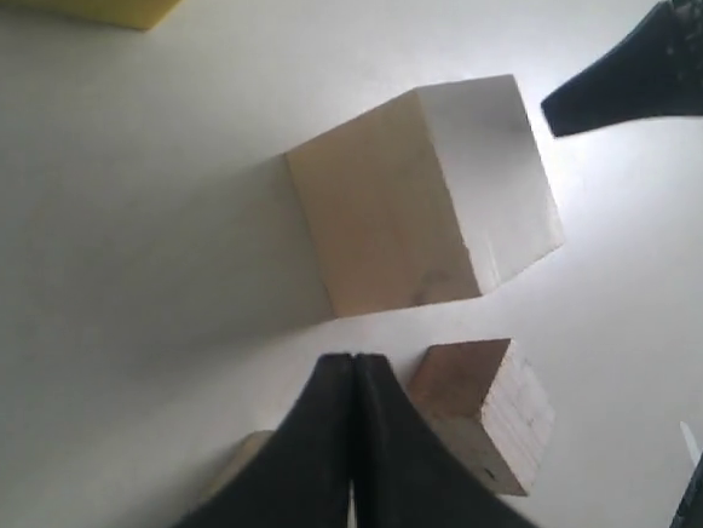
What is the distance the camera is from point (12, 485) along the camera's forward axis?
0.18 m

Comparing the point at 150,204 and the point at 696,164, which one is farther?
the point at 696,164

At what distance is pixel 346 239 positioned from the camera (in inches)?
10.11

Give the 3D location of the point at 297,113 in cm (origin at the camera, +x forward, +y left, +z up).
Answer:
(28.1, 2.6, 7.2)

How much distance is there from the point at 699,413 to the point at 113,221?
57.4cm

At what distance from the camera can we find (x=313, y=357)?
0.26 metres

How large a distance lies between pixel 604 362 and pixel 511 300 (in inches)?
5.01

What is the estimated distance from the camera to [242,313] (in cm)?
24.2

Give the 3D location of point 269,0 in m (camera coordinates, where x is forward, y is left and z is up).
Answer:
(0.281, 0.039, 0.126)

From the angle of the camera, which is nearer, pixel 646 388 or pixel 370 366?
pixel 370 366

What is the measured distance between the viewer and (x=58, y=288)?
0.642ft

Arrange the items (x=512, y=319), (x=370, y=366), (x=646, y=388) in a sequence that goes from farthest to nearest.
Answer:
(x=646, y=388)
(x=512, y=319)
(x=370, y=366)

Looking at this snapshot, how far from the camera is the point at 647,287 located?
54.4 cm

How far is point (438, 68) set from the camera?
1.219 feet

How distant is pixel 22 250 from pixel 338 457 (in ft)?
0.50

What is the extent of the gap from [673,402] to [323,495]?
555 millimetres

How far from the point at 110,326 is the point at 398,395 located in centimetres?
14.0

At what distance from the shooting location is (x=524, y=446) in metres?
0.28

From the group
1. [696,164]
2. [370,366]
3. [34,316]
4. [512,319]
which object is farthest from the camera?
[696,164]

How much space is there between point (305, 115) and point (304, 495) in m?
0.24

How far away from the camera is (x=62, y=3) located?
0.20 metres

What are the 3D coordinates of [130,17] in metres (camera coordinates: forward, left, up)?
(0.219, 0.082, 0.091)

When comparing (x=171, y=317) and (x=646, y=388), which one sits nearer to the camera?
(x=171, y=317)
